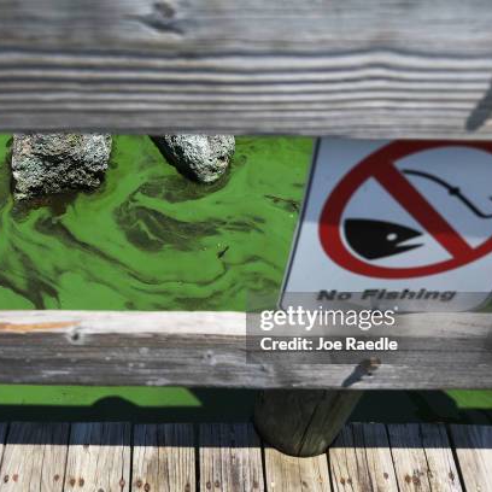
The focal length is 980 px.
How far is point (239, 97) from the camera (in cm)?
106.2
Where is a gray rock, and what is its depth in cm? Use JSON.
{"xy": [58, 163], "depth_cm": 329.7}
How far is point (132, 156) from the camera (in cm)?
353.3
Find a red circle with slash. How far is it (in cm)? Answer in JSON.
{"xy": [425, 208], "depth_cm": 121.5}
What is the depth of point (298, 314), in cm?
140.7
